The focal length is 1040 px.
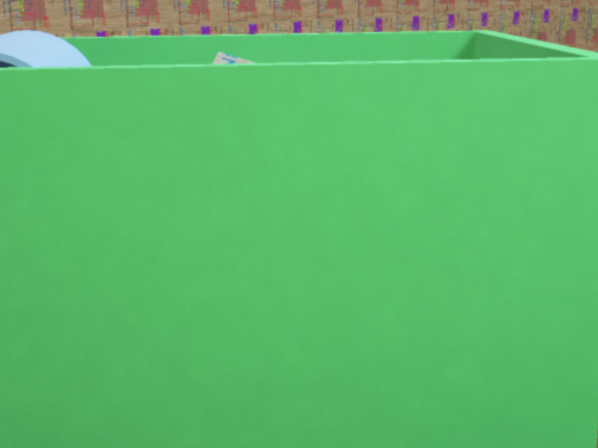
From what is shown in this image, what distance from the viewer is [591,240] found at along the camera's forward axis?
1.328 feet

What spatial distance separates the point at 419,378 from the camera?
41.3cm

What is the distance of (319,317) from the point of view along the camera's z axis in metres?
0.404

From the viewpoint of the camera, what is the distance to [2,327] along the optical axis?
394 mm

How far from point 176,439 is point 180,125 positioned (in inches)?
4.96

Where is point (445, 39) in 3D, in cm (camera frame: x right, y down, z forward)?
(8.0, -10.0, 57.3)

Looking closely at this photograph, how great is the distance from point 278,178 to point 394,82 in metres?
0.055

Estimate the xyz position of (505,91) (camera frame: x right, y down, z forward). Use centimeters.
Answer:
(7.6, -4.9, 38.9)

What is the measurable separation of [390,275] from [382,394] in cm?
5.0

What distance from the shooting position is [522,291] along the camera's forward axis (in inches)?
16.05

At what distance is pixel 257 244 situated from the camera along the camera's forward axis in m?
0.395

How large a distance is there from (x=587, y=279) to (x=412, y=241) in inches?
2.82

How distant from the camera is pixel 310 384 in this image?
0.410 meters

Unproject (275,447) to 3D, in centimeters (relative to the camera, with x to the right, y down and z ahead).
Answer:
(-1.0, 9.0, 41.5)

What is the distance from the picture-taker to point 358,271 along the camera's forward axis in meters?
0.400

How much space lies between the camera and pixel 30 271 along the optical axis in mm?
390
